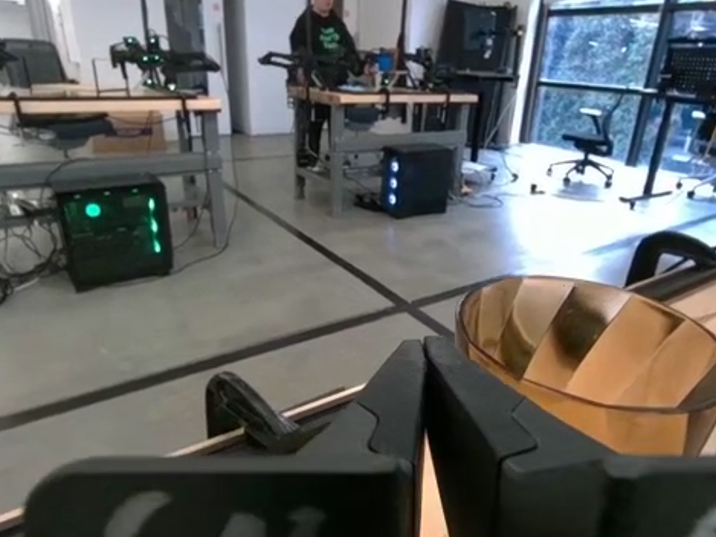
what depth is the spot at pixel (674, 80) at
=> Around 378 centimeters.
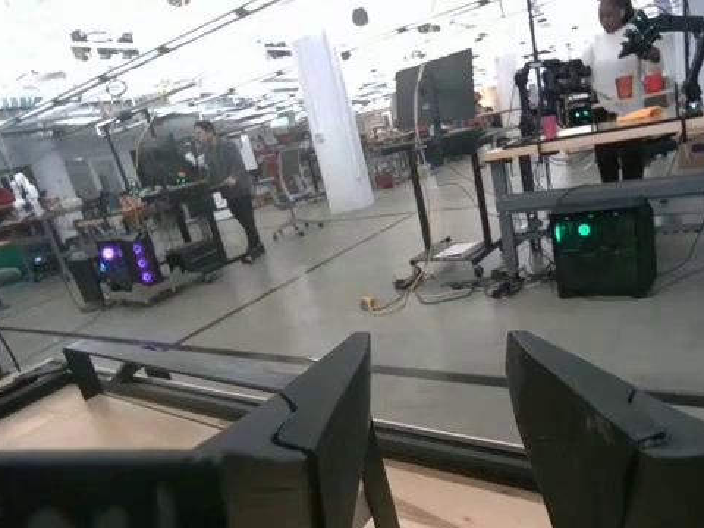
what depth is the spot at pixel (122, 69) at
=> Around 528 centimeters.
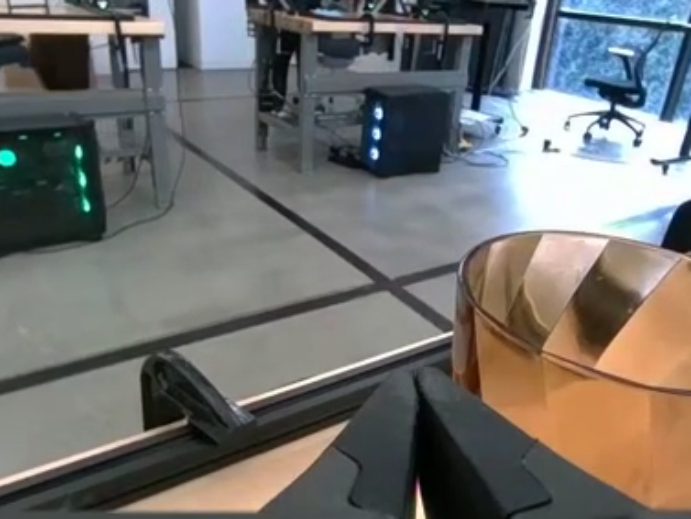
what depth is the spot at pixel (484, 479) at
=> Around 6 centimeters.
